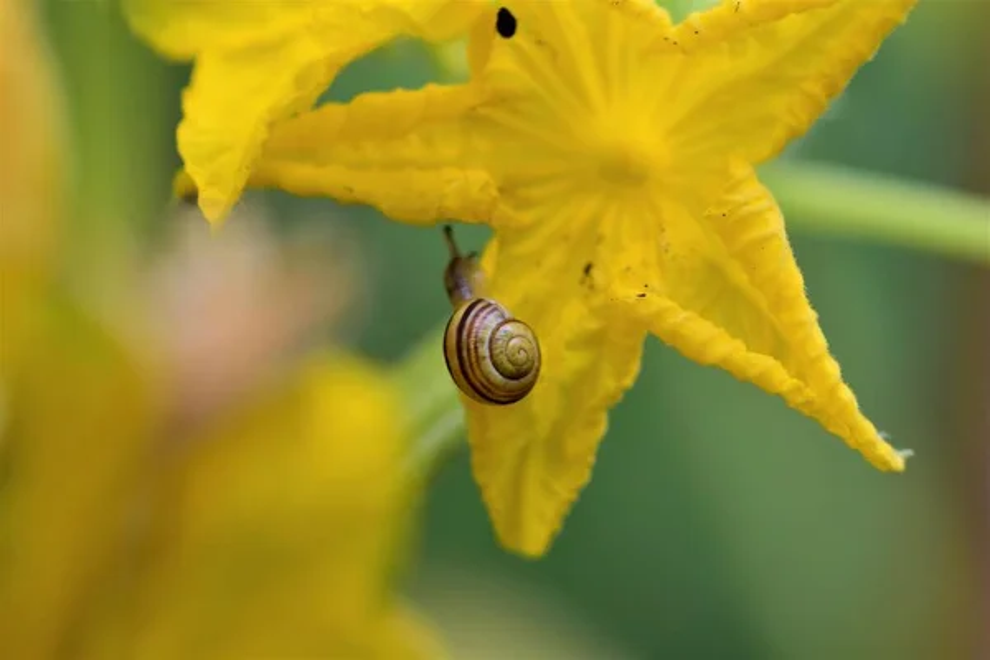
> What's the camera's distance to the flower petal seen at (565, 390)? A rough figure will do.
approx. 219 mm
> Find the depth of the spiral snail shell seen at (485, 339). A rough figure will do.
approx. 207 mm
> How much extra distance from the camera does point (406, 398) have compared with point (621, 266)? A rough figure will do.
approx. 48 mm
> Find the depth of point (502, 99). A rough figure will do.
approx. 218 mm
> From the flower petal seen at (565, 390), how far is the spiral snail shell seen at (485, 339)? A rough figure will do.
approx. 14 mm
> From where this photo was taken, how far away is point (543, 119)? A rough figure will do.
approx. 220 mm
